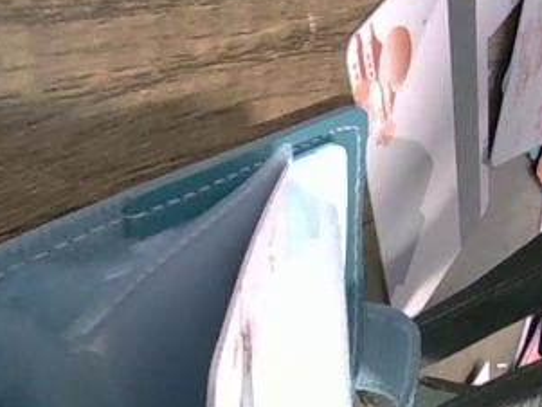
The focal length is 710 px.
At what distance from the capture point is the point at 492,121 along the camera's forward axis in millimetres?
191

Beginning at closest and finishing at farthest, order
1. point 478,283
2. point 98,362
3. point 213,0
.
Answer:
point 98,362
point 213,0
point 478,283

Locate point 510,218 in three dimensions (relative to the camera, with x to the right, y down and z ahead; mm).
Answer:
(76, 5, 231)

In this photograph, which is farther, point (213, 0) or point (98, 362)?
point (213, 0)

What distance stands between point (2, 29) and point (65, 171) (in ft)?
0.056

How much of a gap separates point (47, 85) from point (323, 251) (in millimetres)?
59

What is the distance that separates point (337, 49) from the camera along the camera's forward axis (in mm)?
122

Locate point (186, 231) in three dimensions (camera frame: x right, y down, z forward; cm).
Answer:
(-1.1, 0.4, 9.4)

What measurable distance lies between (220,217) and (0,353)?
36mm

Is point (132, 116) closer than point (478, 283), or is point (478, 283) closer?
point (132, 116)

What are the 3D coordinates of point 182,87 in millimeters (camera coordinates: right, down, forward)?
(-12, -15, 94)

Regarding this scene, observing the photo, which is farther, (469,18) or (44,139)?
(469,18)

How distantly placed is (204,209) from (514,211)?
15.6 centimetres

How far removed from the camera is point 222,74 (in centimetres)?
10.0

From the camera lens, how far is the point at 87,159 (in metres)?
0.084

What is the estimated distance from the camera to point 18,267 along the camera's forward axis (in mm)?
77

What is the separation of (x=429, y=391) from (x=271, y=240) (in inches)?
3.21

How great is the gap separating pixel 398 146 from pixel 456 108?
0.028m

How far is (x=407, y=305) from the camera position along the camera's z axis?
178 millimetres

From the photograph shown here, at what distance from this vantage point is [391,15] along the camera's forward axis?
134mm

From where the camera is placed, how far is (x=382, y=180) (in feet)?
0.486

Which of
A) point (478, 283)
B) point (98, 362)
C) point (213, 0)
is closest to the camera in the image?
point (98, 362)

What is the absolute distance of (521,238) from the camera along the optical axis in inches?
9.75
